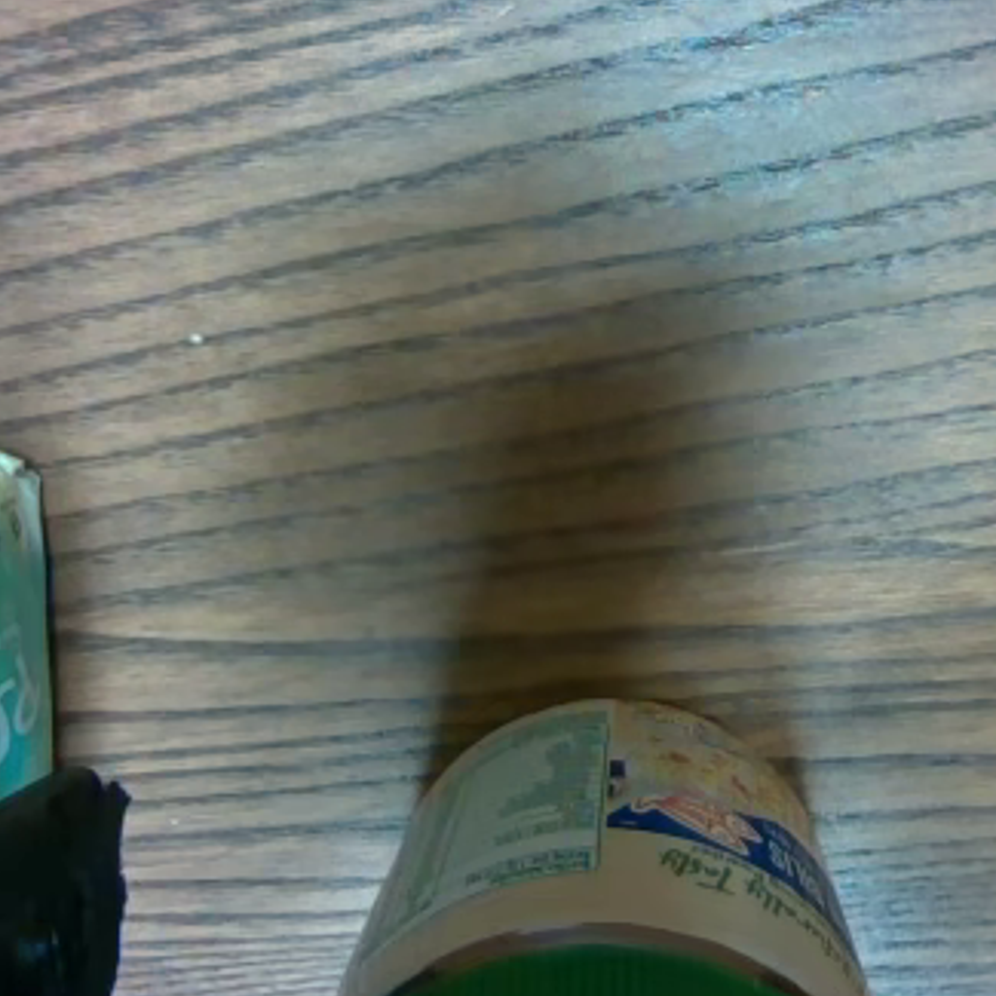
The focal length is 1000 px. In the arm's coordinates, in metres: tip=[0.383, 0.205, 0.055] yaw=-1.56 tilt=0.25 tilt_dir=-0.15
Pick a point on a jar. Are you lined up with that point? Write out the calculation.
Jar: at (611, 884)
Where the gripper would land: (632, 619)
Gap right in the image ≈ -0.003 m
Gap up in the image ≈ -0.015 m
Image right, in the arm's axes = (cos(yaw), sin(yaw)) = (cos(-1.56), sin(-1.56)) = (0.011, -1.000)
Image up, in the arm's axes = (-sin(yaw), cos(yaw)) = (1.000, 0.011)
Move = gap right × image right + gap up × image up = -0.003 × (0.011, -1.000) + (-0.015) × (1.000, 0.011) = (-0.015, 0.003) m
Target = tip + move = (0.383, 0.205) + (-0.015, 0.003) = (0.368, 0.208) m
Distance to move = √((-0.015)² + 0.003²) = 0.015 m
Lined up (within 0.02 m)? 0.015 < 0.02, so yes
